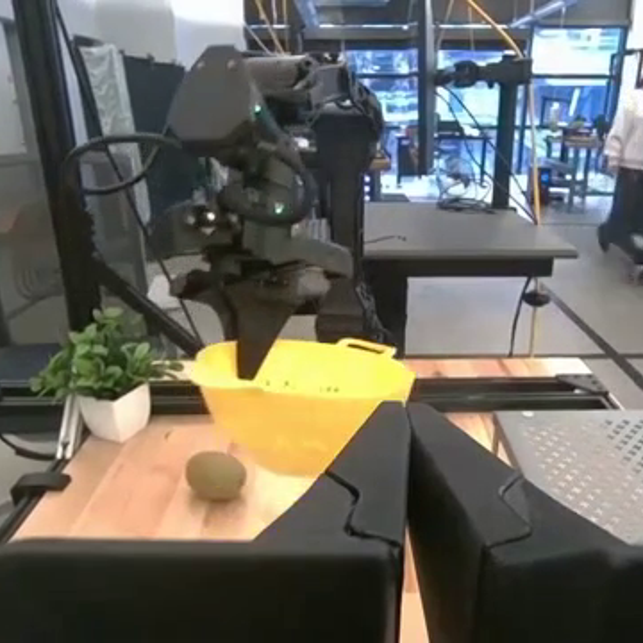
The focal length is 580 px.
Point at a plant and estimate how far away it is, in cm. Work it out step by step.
Location: (102, 365)
Endpoints: (68, 340), (116, 397)
Apparent size = sqrt((116 - 68)^2 + (397 - 340)^2) = 75 px
Physical size ≈ 9.0 cm
Depth = focal length * physical size / apparent size = 580 * 9.0 / 75 = 69.6 cm
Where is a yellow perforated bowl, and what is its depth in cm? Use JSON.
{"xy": [288, 413], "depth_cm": 35.0}
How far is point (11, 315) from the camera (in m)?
1.82
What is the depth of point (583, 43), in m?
5.26
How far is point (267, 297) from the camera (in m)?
0.45
